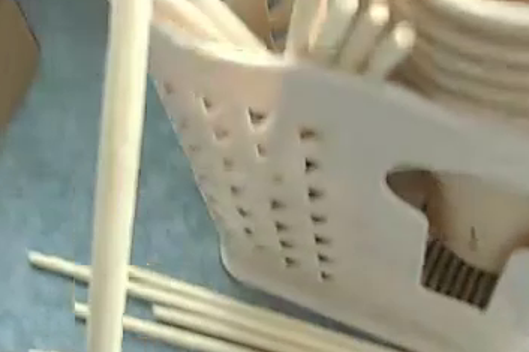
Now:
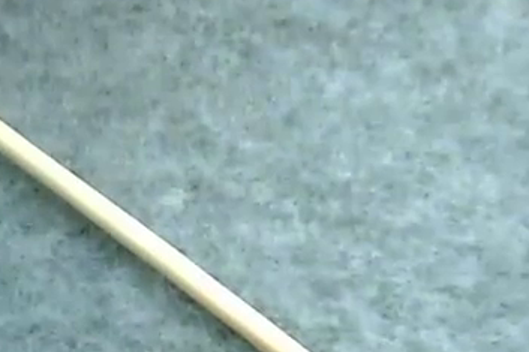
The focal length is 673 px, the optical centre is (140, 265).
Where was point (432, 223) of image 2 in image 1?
out of view
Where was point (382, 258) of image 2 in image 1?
out of view
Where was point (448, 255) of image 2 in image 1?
out of view
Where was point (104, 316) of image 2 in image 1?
out of view
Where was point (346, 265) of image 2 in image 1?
out of view
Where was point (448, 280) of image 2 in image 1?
out of view
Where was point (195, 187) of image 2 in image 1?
out of view
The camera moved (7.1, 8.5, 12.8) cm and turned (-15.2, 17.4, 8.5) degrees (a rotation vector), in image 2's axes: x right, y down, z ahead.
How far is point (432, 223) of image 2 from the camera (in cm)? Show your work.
Match in image 1: out of view, so can't triangulate
Depth by eye ≈ 14.1 cm
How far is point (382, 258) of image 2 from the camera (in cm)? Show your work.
Match in image 1: out of view, so can't triangulate
Depth by eye ≈ 14.1 cm
